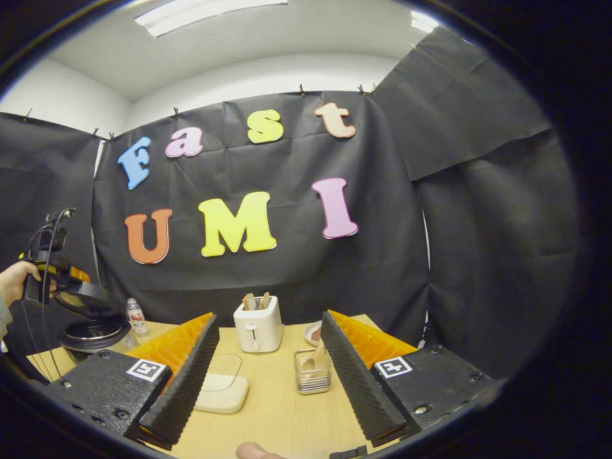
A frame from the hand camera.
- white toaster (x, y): <257, 324>
